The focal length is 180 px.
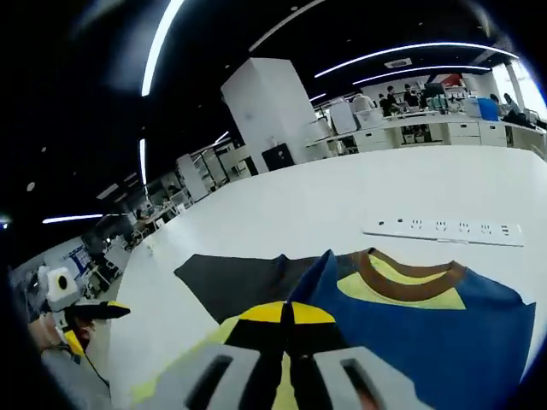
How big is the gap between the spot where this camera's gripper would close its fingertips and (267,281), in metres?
0.14

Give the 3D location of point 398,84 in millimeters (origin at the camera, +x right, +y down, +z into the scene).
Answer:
(3441, -3988, 3467)

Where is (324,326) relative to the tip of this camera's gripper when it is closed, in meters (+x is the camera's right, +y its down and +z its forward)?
(0.009, 0.000, -0.049)

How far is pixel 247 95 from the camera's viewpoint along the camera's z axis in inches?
91.72

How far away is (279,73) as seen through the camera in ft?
7.28

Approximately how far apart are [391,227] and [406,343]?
0.630 feet

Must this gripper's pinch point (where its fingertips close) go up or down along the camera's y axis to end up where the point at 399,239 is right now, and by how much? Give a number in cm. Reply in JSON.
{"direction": "up", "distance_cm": 2.4}

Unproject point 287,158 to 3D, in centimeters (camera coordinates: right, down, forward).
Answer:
(5.3, -84.0, 245.9)

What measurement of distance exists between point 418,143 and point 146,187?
7732mm

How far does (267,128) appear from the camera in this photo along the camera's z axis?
2468 millimetres

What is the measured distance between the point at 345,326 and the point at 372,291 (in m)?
0.05

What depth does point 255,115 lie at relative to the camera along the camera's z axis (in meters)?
2.48

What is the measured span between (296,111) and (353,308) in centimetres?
288.0

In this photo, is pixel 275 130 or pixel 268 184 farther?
pixel 275 130

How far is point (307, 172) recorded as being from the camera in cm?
78.7

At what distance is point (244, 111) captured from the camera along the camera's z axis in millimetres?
2565

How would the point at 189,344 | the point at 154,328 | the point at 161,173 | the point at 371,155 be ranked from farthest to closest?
the point at 161,173 → the point at 371,155 → the point at 154,328 → the point at 189,344

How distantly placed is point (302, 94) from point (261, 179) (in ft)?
7.77

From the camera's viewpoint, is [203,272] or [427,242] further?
[203,272]

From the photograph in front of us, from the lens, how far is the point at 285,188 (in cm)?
69.9

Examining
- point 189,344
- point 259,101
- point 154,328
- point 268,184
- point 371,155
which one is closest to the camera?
point 189,344

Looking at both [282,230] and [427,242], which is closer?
[427,242]

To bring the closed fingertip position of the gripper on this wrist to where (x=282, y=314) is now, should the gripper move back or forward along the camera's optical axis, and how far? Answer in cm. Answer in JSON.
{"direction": "back", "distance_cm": 3.4}

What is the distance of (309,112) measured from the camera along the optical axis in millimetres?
2638

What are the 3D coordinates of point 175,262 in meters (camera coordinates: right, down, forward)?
(-0.329, 0.137, 0.467)

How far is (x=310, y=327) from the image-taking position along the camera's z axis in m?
0.08

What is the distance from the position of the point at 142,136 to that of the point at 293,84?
131.33 inches
